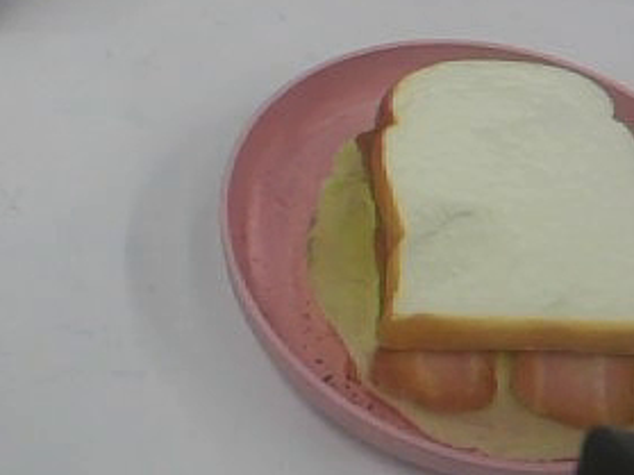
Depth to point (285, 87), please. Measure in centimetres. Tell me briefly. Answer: Point (285, 87) has a depth from the camera of 47.2 centimetres.
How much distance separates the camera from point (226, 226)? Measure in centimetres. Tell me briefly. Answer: Point (226, 226) is at a depth of 42.3 centimetres.
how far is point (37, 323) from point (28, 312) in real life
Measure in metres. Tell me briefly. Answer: A string stretched from point (28, 312) to point (37, 323) would measure 0.007 metres.
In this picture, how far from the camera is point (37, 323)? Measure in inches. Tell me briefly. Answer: The range from the camera to point (37, 323) is 16.7 inches.
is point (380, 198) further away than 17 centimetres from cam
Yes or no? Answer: Yes.
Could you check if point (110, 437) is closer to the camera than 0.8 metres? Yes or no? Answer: Yes.
